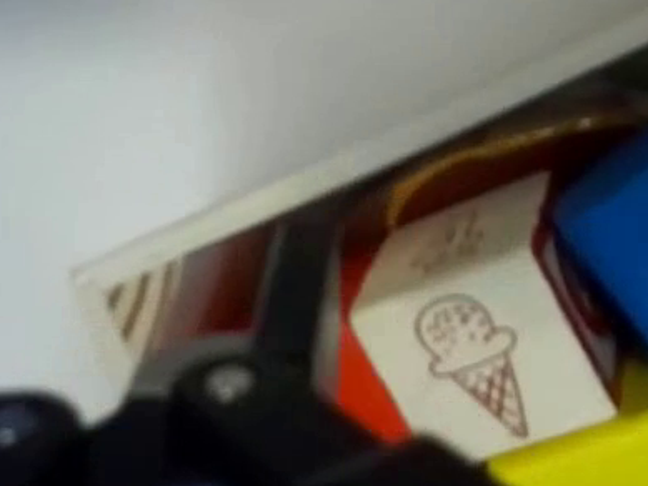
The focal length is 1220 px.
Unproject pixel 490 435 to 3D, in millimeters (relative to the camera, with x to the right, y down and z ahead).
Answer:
(23, 27, 172)

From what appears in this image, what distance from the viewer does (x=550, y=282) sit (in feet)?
0.535

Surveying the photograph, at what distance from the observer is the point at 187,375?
0.118 metres

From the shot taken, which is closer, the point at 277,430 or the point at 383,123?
the point at 277,430

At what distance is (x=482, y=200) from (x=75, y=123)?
9.4 centimetres

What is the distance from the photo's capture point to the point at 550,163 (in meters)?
0.185

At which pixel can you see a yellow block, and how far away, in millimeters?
(617,476), 168 millimeters

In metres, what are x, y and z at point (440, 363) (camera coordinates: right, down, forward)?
(0.016, 0.016, 0.169)

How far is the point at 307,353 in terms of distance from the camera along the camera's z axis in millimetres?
128

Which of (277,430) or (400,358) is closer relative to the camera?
(277,430)

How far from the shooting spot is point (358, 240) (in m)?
0.191

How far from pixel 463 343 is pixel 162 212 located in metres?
0.090

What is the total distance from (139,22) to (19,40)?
2.5 cm

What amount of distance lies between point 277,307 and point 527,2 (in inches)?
4.24

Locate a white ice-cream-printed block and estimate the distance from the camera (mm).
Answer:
(485,322), 166 mm

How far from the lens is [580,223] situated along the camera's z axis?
16.6cm

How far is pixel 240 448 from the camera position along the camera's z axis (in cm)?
10.8

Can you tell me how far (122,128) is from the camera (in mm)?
240
